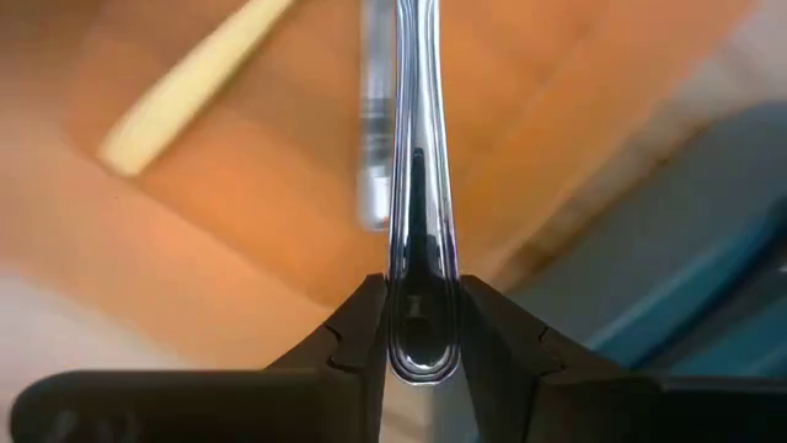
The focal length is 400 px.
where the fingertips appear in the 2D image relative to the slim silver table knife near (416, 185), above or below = below
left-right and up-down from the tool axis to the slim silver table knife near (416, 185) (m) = 0.004 to the left; 0.028 up
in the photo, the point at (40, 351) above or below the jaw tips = below
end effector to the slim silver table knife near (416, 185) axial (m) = 0.006
